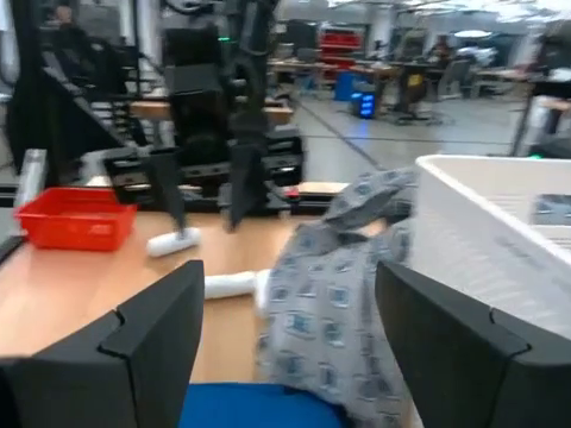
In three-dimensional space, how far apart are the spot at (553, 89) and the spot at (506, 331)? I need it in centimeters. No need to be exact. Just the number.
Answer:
448
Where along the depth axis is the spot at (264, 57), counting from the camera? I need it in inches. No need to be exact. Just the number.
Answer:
14
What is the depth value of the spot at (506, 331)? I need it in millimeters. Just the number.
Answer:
69
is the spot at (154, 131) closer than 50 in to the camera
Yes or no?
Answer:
no
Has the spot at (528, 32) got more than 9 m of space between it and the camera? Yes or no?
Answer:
no
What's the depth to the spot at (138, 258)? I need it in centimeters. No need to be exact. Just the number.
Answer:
53
